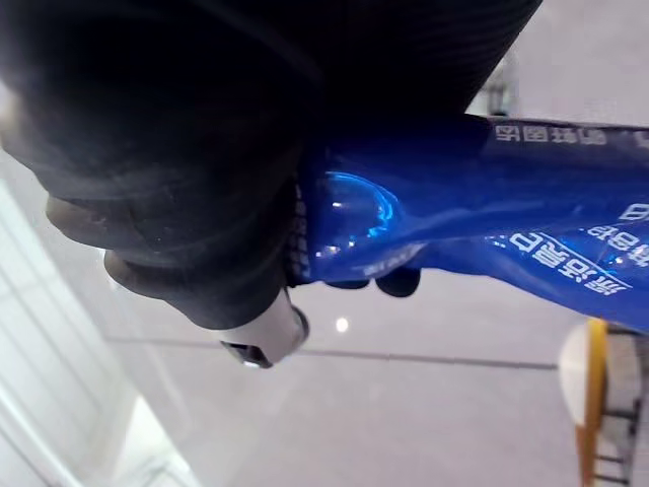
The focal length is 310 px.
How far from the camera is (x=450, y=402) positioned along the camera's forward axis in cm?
58.8

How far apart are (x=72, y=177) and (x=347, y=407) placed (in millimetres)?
797

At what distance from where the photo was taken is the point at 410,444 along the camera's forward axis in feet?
2.272

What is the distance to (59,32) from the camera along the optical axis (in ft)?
0.097

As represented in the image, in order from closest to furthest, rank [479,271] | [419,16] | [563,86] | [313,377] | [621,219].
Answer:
[419,16]
[621,219]
[479,271]
[563,86]
[313,377]

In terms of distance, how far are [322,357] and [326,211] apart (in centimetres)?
67.3

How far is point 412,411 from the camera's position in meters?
0.648

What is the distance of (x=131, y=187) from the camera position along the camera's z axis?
1.94 inches

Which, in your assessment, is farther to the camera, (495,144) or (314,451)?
(314,451)

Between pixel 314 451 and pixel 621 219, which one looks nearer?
pixel 621 219

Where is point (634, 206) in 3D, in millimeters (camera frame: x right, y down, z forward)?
(80, -12, 76)

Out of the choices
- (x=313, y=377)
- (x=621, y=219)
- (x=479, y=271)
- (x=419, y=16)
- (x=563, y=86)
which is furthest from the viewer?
(x=313, y=377)

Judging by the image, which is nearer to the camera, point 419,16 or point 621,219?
point 419,16

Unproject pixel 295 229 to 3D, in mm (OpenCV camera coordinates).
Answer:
(-6, -7, 84)

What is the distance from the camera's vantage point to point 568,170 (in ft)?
0.245

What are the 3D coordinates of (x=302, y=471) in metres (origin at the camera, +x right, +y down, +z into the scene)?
(-0.042, 0.662, 0.941)

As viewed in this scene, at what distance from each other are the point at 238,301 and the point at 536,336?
527 mm

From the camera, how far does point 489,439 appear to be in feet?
1.920

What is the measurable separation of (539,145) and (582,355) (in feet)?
1.373

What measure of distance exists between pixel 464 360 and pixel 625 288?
512 millimetres

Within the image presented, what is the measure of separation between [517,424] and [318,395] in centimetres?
42.1

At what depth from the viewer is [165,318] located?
0.912 metres

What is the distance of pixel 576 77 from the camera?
0.311 meters
